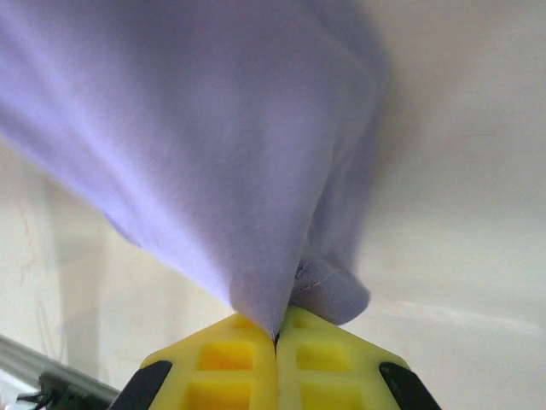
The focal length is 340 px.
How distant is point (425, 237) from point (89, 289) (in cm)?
36.8

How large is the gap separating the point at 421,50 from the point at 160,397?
19.0 cm

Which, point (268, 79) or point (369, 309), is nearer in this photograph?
point (268, 79)

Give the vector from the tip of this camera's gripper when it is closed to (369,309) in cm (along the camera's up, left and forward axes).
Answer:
(-3.4, -6.2, 12.2)

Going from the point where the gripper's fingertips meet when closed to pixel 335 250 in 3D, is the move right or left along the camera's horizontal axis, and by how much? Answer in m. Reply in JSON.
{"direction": "right", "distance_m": 0.040}

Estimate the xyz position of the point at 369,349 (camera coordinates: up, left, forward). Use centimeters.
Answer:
(-3.0, -2.0, 6.8)

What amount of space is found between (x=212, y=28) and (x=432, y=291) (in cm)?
20.1

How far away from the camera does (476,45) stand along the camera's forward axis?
16.1cm

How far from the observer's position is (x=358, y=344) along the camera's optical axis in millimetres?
69

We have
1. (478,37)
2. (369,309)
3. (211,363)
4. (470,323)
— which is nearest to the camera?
(211,363)

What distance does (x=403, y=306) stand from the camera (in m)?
0.20

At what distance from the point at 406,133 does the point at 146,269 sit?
0.26 m

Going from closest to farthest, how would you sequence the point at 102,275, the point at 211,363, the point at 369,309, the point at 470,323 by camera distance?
the point at 211,363, the point at 470,323, the point at 369,309, the point at 102,275

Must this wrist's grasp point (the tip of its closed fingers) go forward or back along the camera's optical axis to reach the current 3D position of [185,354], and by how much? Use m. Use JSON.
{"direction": "back", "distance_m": 0.028}

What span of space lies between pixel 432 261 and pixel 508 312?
0.144 ft

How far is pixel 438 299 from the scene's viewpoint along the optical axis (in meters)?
0.19

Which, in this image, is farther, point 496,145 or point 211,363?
point 496,145

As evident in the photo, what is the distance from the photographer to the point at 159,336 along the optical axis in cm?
33.7

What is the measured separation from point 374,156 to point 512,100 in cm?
6.9

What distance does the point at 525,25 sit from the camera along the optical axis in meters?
0.15

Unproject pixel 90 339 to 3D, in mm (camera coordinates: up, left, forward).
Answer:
(-166, 224, 412)

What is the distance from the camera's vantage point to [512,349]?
0.18 meters

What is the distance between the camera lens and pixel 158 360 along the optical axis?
0.213ft

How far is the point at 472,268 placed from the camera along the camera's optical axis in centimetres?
18.1

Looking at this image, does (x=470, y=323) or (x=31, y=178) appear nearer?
(x=470, y=323)

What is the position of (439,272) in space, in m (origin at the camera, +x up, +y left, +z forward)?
(-0.039, -0.096, 0.190)

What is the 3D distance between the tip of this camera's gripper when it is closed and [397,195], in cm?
12.9
